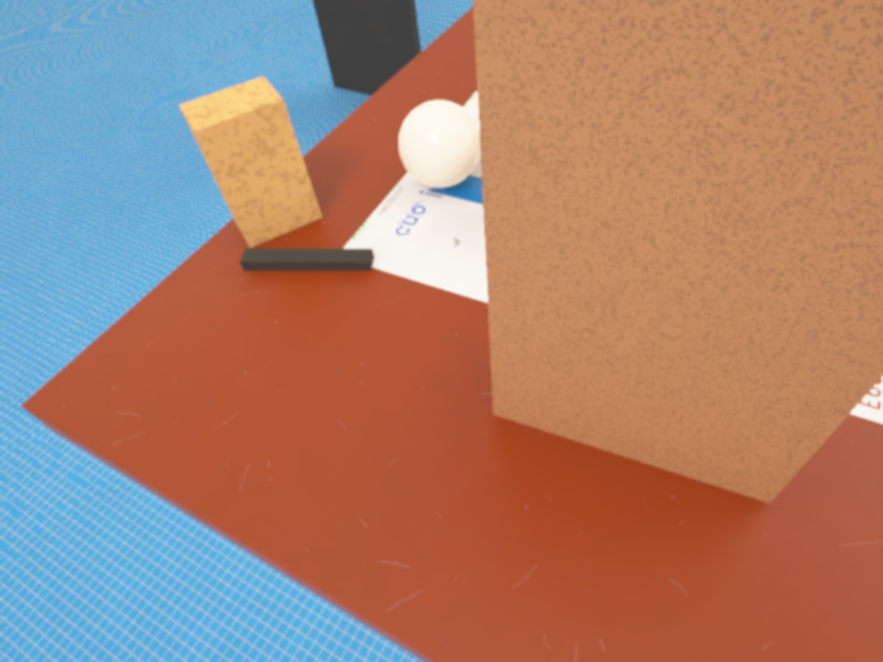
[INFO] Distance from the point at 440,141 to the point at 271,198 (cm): 11.5 centimetres
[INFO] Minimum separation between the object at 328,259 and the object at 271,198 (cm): 0.9 centimetres
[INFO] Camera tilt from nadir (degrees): 40 degrees
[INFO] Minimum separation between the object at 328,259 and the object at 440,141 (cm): 6.4 centimetres
